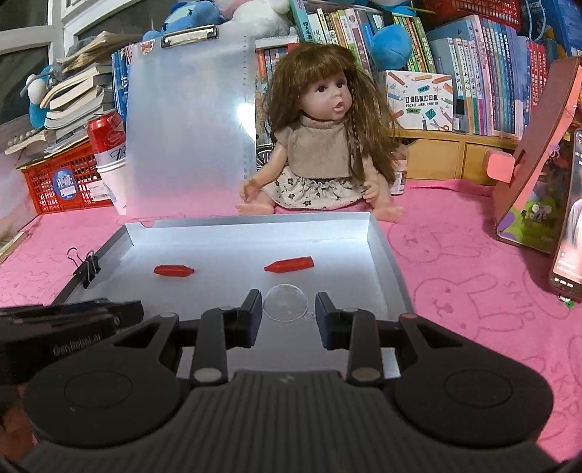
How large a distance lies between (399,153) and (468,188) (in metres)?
0.149

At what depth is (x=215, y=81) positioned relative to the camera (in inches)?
14.37

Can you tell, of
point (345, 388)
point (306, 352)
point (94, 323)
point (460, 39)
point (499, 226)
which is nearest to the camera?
point (345, 388)

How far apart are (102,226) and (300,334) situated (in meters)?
0.393

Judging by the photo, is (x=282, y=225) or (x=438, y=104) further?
(x=438, y=104)

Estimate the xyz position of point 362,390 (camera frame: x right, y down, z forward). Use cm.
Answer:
(1.6, 3.4, 5.0)

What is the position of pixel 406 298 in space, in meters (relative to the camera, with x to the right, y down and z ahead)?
(0.080, 0.045, 0.168)

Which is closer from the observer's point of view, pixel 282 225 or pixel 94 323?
pixel 94 323

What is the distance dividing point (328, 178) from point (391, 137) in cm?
10.6

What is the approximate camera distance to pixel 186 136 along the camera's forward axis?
37.9 centimetres

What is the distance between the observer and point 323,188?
0.371m

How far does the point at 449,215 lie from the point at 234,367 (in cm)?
31.8

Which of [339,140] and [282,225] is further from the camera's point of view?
[339,140]

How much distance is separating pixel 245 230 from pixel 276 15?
1.280ft

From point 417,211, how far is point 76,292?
0.421m

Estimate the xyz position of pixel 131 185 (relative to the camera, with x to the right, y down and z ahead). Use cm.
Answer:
(-25.5, -7.5, 38.4)

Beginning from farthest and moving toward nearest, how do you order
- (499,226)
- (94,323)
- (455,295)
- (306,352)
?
(499,226) → (455,295) → (306,352) → (94,323)

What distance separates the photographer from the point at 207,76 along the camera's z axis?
14.30 inches

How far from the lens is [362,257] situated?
26.0 cm

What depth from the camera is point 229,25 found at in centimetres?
34.0

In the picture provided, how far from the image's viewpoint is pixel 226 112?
0.372 meters

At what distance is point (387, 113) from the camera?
32.7cm

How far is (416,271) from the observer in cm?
23.9
